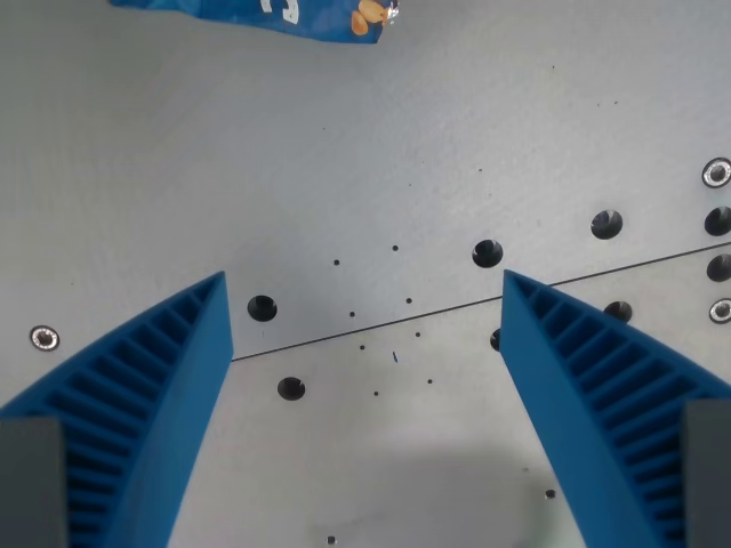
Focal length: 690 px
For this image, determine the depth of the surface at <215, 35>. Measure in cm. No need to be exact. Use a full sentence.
From the viewpoint of this photo, the surface at <215, 35> is 35 cm away.
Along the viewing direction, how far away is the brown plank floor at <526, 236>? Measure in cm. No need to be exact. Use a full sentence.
The camera can't see the brown plank floor from here.
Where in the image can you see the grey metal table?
<377, 137>
